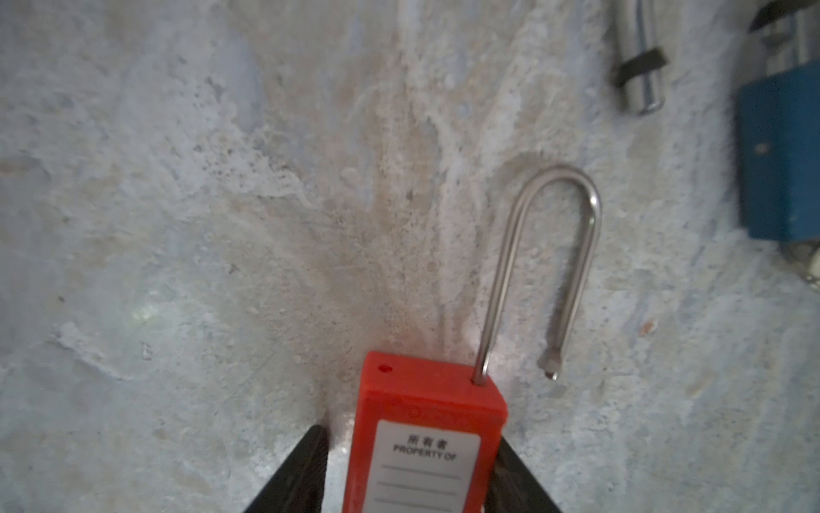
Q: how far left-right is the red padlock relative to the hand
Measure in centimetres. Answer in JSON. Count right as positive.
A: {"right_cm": 1.0}
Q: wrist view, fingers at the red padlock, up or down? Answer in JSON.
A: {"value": "up"}
